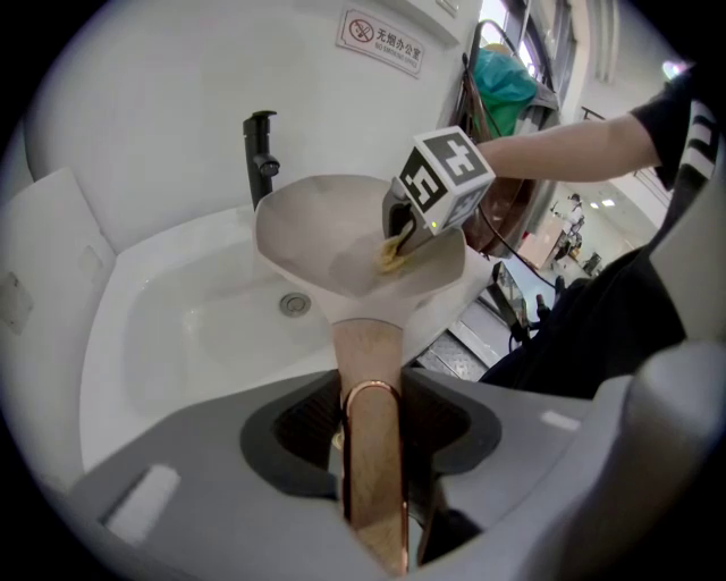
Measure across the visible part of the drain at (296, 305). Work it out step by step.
Physical size ≈ 6.1 cm
Edge pixels: (279, 305), (310, 305)
Apparent size = 310 - 279 = 31 px
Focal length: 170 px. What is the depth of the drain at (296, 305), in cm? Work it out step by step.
Depth = focal length · physical size / apparent size = 170 · 6.1 / 31 = 33.5 cm
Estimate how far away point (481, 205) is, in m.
0.380
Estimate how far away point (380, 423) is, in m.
0.075
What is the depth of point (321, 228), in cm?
30.6
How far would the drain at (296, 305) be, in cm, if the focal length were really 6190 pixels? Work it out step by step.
Depth = focal length · physical size / apparent size = 6190 · 6.1 / 31 = 1218.0 cm
